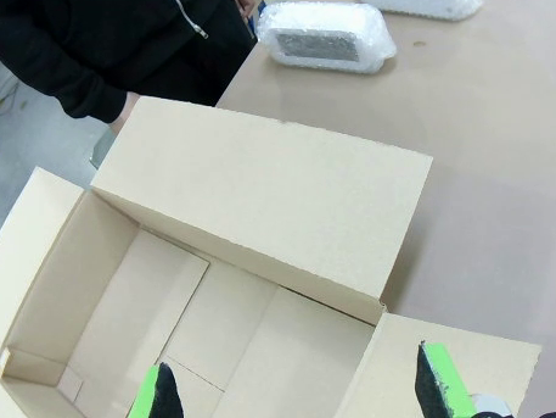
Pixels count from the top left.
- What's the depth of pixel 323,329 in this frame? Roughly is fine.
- 411mm
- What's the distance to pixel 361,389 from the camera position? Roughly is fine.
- 282mm
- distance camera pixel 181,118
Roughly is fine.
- 451mm
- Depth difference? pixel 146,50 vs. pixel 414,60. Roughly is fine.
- 185mm
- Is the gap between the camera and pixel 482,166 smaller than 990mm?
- Yep
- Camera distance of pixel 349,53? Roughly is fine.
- 511mm
